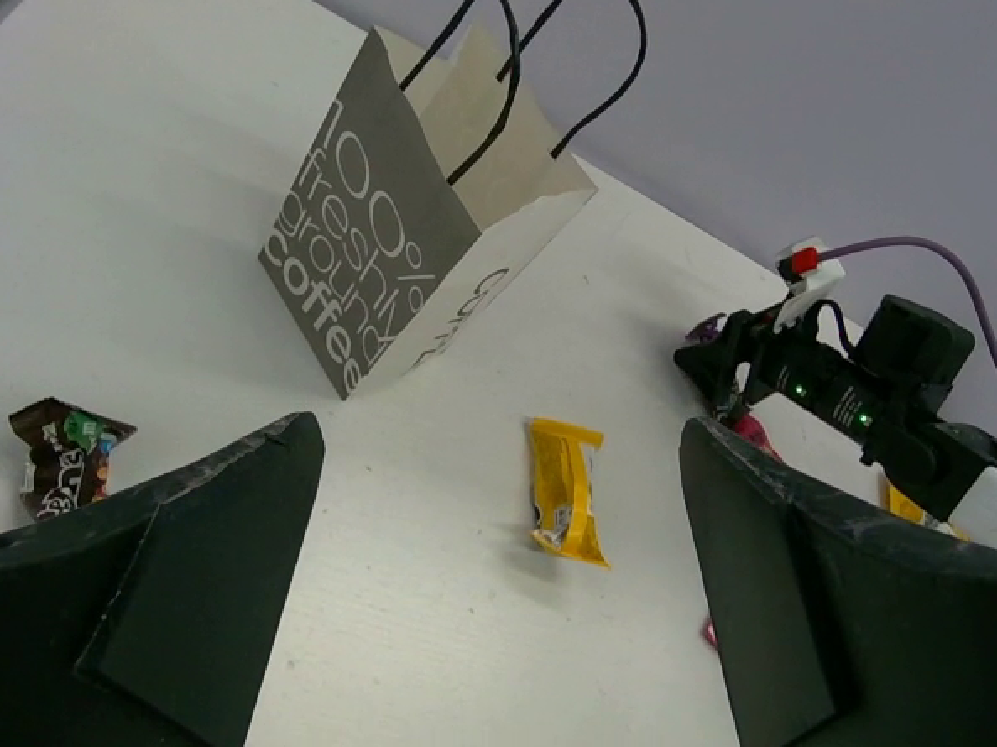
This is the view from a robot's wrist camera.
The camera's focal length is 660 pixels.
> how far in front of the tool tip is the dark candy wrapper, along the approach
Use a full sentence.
The forward distance from the fingertips along the approach axis to the dark candy wrapper is 10.4 cm.
